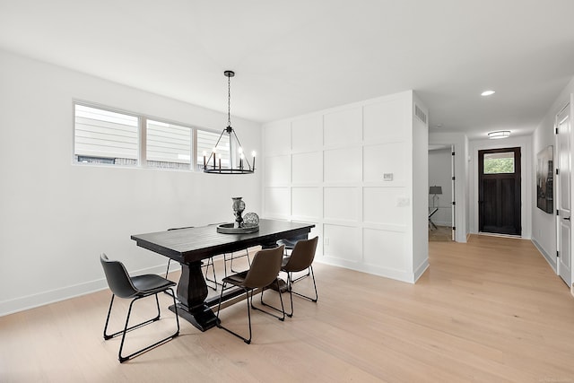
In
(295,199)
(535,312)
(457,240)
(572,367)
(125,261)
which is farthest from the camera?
(457,240)

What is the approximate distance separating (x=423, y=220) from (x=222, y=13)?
3.98m

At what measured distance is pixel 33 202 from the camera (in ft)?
9.75

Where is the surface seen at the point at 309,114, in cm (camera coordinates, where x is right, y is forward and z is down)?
(42, 491, -140)

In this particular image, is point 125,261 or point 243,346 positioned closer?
point 243,346

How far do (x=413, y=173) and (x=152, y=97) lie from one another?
3922mm

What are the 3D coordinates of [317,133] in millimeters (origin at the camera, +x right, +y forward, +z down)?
(537, 4824, -1043)

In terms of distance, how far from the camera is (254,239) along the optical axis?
9.23 feet

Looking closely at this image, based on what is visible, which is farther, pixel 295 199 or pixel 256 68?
pixel 295 199

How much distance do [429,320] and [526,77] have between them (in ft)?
10.3

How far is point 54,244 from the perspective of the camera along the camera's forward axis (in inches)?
122

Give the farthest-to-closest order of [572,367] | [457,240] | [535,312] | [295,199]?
[457,240]
[295,199]
[535,312]
[572,367]

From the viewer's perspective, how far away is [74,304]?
3045 millimetres

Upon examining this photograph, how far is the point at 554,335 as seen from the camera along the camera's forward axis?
2430mm

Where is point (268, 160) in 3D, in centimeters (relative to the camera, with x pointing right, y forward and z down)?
(-39, 566, -66)

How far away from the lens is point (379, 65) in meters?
3.00

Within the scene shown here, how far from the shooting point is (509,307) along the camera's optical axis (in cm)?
300

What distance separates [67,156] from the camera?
321 centimetres

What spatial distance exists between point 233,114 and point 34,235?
3.35m

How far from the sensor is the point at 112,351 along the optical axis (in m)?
2.20

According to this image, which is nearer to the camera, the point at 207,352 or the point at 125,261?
the point at 207,352

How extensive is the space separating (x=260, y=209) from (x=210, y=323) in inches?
128

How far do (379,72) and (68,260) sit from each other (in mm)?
4311
